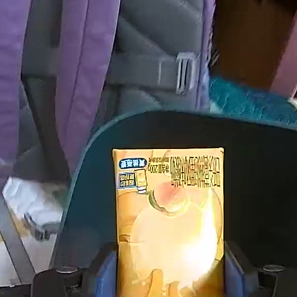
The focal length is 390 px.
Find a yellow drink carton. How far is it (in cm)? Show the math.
Pixel: (169, 223)
Opposite edges: (118, 255), (223, 253)
Size in pixels = √((223 − 118)² + (255 − 253)²) = 105 px
Real size ≈ 3.5 cm
Distance = focal length × real size ÷ size in pixels = 390 × 3.5 ÷ 105 = 13.0 cm
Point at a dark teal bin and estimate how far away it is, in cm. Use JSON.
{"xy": [283, 171], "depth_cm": 31.8}
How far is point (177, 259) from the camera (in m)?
0.12
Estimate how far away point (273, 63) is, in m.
1.23
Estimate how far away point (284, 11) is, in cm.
138.6
